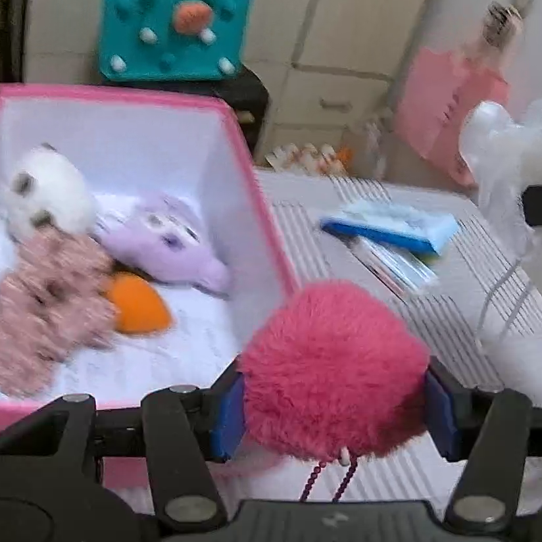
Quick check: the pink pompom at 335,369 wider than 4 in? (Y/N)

N

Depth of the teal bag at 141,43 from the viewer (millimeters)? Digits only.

849

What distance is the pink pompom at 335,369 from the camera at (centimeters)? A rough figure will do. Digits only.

13

